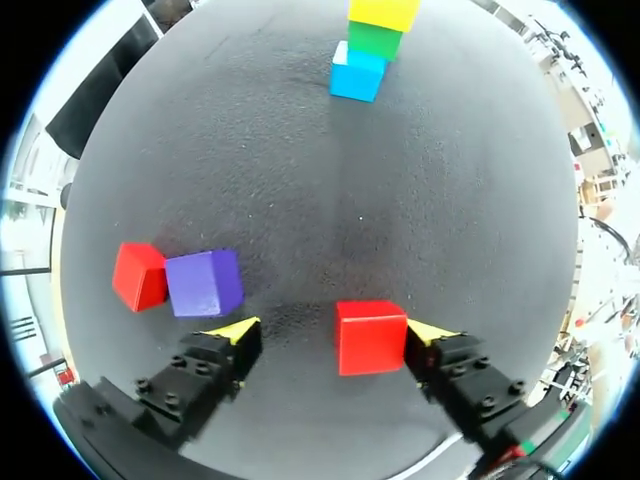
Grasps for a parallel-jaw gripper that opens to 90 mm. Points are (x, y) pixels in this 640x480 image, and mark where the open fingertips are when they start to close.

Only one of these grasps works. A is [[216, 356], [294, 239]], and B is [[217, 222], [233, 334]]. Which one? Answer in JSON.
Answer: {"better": "B", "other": "slips"}

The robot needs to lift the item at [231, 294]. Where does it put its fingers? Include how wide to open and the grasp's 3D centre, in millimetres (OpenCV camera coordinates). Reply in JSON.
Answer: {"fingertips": [[214, 217], [217, 338]], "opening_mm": 70, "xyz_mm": [-65, 20, 103]}

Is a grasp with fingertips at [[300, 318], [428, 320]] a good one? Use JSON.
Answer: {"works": true}

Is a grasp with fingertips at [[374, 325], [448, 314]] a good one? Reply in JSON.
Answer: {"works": false, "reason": "finger_hits_object"}

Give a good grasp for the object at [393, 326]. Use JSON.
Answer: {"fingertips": [[313, 330], [414, 324]]}

